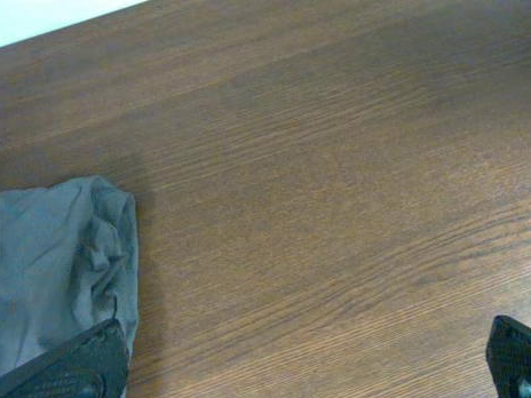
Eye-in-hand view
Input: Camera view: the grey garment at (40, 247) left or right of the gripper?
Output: Left.
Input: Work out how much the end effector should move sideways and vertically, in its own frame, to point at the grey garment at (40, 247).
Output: 218 mm left, 89 mm down.
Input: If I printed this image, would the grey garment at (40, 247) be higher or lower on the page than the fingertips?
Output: Higher.
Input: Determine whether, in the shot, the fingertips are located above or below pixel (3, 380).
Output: Above.
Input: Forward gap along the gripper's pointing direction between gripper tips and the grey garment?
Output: 182 mm.
